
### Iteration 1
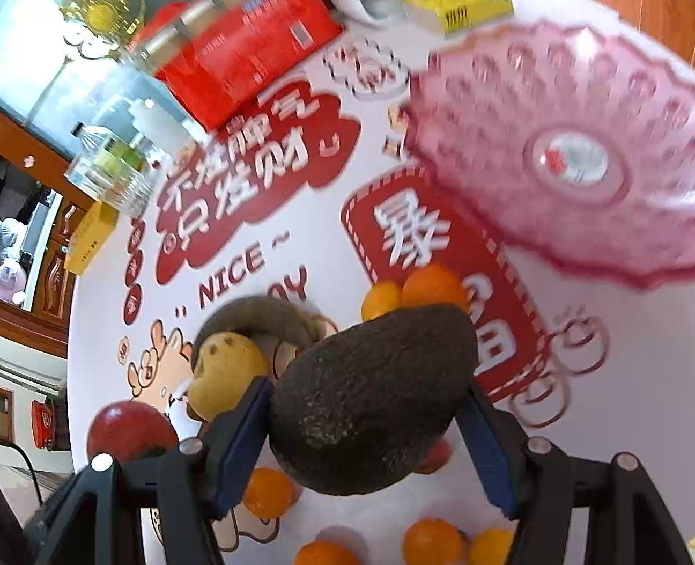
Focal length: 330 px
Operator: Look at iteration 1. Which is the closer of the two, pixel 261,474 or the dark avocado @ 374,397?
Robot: the dark avocado @ 374,397
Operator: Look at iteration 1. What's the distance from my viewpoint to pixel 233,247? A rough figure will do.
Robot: 34cm

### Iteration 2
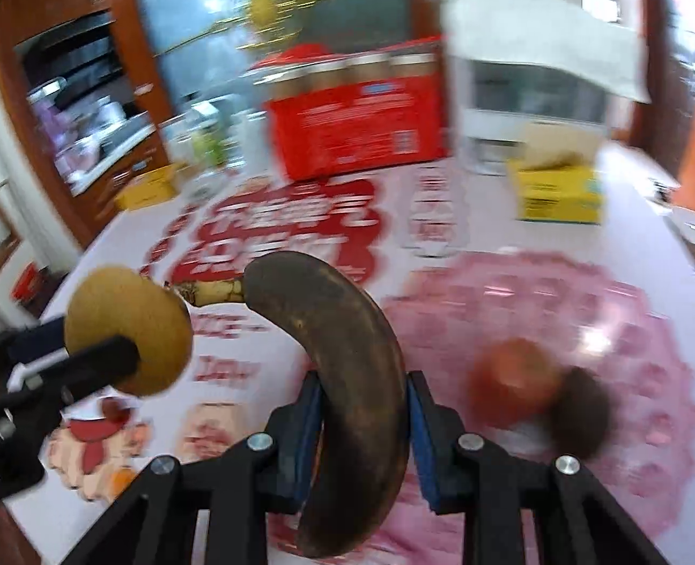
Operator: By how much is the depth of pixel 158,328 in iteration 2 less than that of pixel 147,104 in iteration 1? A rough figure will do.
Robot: 33cm

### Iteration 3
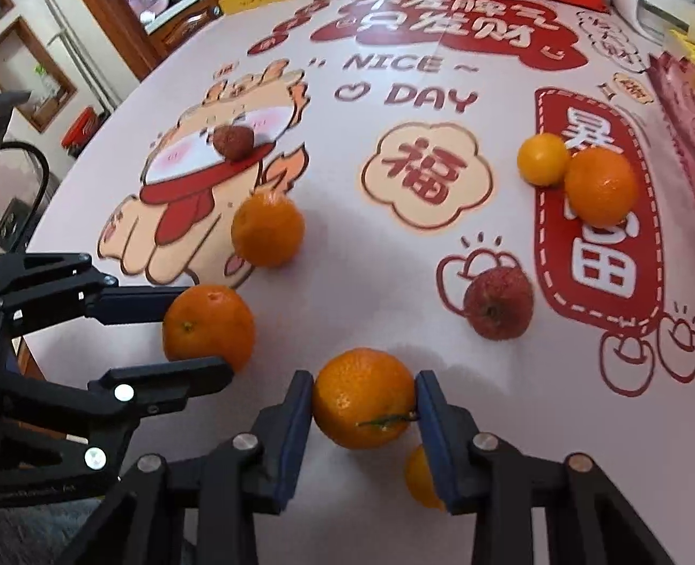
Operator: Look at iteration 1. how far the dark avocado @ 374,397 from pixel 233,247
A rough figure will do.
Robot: 29cm
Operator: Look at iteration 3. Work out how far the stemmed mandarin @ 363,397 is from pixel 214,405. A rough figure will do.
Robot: 10cm
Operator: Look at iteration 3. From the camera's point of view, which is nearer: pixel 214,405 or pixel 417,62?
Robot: pixel 214,405
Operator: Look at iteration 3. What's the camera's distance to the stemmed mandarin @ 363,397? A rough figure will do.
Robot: 10cm
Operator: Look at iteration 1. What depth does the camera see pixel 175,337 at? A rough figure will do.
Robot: 33cm
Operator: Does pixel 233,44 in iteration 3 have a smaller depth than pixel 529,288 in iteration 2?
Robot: no
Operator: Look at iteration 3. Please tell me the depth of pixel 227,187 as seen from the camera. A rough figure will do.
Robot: 23cm
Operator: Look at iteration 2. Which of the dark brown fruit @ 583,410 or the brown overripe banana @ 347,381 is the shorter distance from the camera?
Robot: the brown overripe banana
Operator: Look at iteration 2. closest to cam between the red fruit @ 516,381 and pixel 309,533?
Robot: pixel 309,533
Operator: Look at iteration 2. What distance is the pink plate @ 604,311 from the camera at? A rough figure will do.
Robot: 22cm
